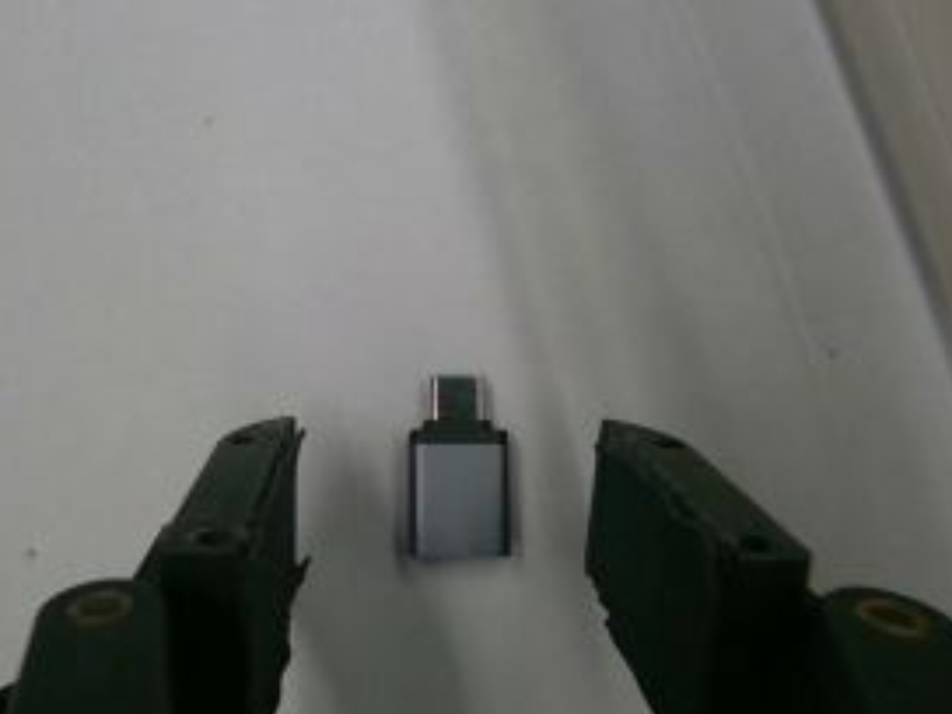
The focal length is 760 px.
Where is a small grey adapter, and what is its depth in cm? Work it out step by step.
Location: (460, 491)
Endpoints: (458, 376), (458, 558)
Size in the image = 558 - 376 = 182 px
Real size ≈ 2.7 cm
Depth = focal length * real size / size in the image = 760 * 2.7 / 182 = 11.3 cm
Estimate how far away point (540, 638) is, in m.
0.112
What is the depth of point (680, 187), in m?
0.121
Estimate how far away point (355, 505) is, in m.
0.115
